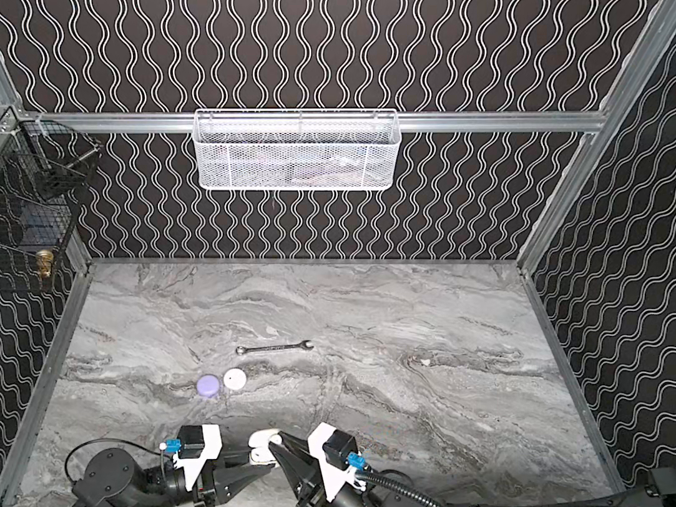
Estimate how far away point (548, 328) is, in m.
1.164
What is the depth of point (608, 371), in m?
0.955
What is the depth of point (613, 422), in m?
0.937
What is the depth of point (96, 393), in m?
0.991
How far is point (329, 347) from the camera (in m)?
1.064
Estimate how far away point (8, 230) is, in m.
0.946
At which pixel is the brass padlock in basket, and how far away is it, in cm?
(44, 257), 83.3 cm
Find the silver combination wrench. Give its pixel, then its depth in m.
(306, 344), 1.063 m
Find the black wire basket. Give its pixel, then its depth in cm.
(14, 231), 94.9 cm
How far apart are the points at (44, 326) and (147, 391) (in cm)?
31.1
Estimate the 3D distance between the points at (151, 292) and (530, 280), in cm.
100.2
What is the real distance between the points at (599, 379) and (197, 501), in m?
0.883
